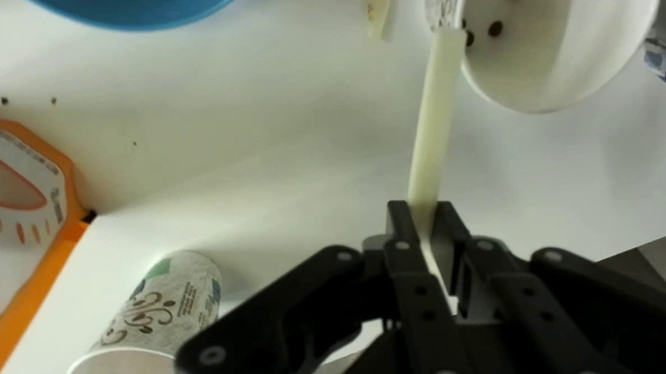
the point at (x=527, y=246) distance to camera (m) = 0.369
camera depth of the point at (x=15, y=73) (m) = 0.278
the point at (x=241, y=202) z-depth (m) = 0.333
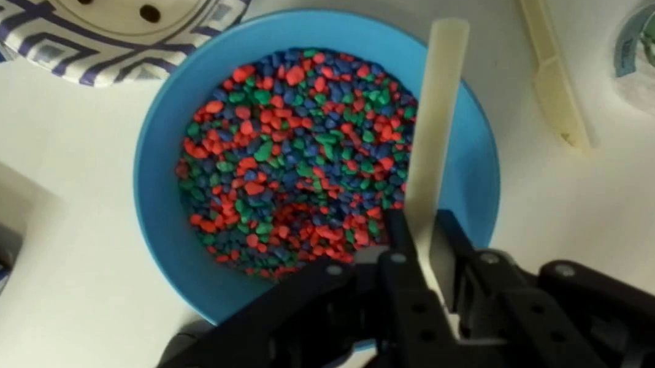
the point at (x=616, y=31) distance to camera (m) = 0.255
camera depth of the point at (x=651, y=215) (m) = 0.291
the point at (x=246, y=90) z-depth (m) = 0.227
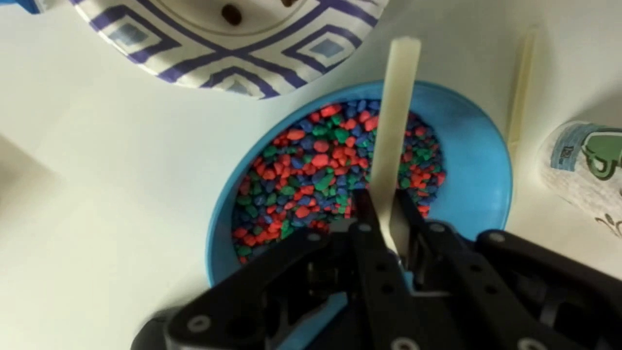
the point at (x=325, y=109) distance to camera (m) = 0.181
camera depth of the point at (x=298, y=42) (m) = 0.182
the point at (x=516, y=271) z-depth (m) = 0.110
